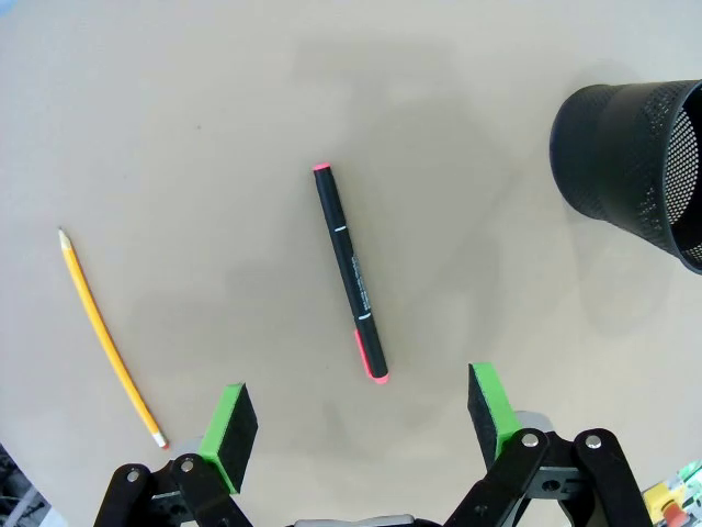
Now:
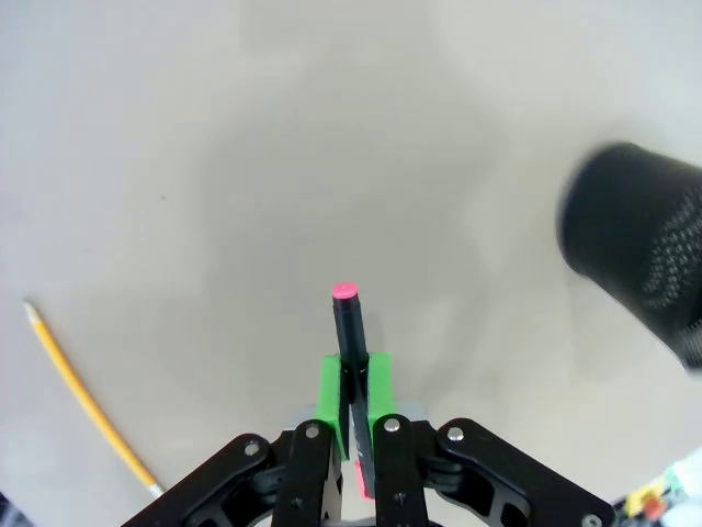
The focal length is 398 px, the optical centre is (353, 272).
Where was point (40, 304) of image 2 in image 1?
[71, 233]
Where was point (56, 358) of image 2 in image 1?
[79, 287]
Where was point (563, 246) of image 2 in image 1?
[559, 184]
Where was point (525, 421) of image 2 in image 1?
[535, 376]
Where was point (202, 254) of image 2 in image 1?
[225, 177]
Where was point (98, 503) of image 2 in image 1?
[101, 460]
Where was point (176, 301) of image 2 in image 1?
[198, 223]
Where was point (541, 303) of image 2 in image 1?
[541, 240]
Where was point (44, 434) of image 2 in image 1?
[56, 377]
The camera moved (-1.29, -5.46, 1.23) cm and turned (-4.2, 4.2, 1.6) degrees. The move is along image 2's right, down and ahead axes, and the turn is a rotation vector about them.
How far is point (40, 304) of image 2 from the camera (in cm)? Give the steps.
In image 1: (71, 233)
Lens distortion: too large to triangulate
Estimated depth ≈ 18.6 cm
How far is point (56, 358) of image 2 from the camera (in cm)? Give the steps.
In image 1: (79, 287)
Lens distortion: too large to triangulate
Estimated depth ≈ 19.7 cm
